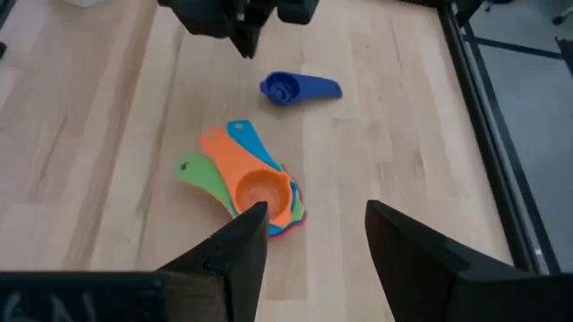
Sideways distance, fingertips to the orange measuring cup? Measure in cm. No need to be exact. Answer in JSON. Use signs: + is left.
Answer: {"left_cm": 4}
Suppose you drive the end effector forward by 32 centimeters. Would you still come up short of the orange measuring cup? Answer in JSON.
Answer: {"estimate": false}
